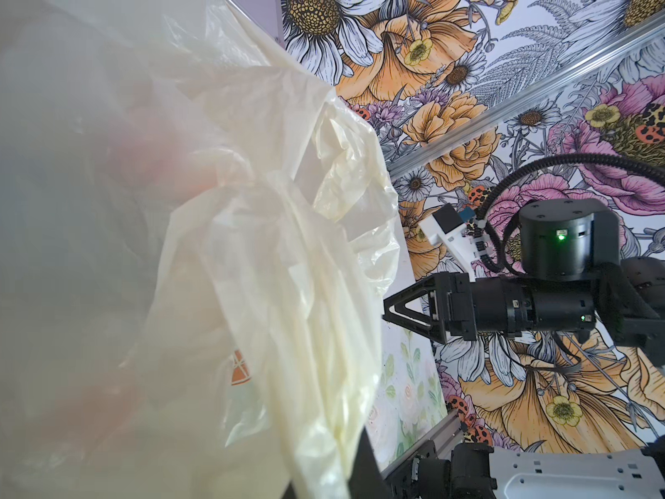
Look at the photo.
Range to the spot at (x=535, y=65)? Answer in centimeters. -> 70.6
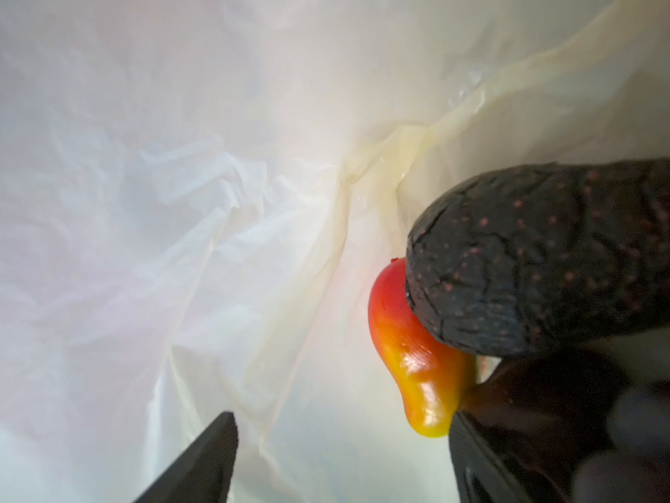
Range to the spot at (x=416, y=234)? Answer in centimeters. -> 9.6
